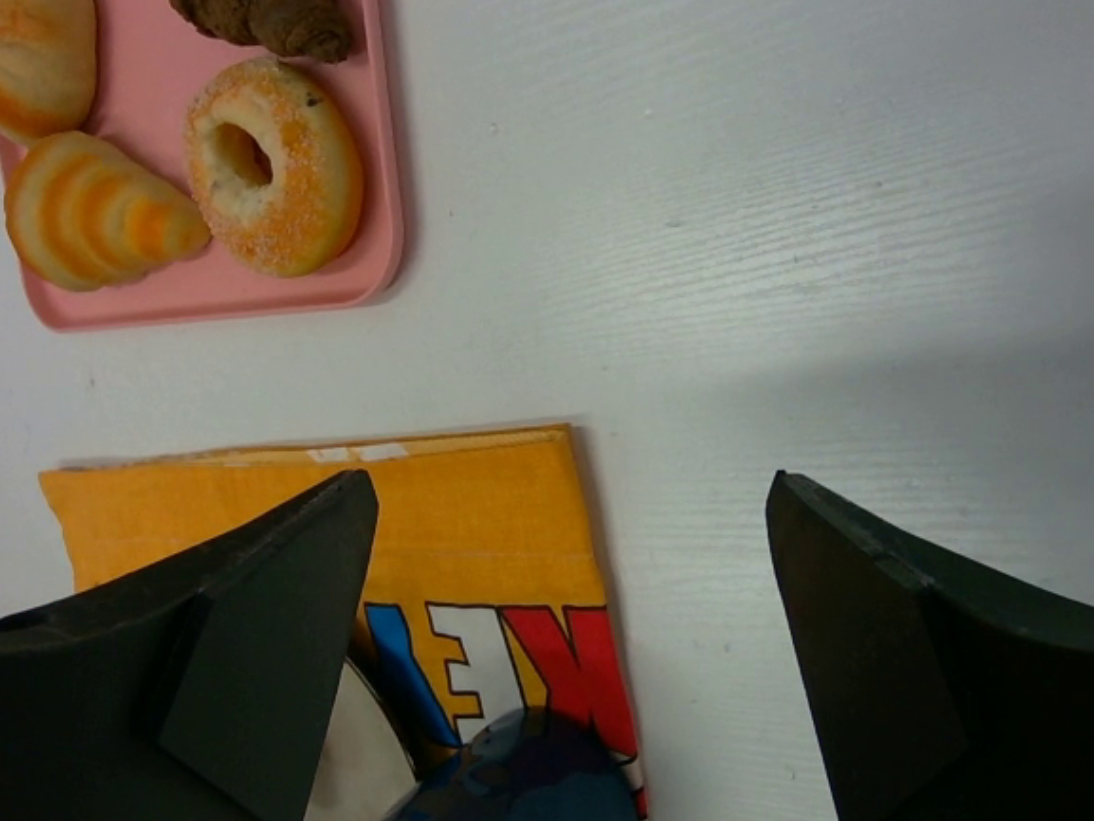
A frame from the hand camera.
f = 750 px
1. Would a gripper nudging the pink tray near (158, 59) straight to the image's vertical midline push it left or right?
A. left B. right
B. right
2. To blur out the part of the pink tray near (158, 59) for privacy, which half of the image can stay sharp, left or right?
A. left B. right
B. right
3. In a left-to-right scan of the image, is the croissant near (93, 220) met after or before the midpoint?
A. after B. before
B. before
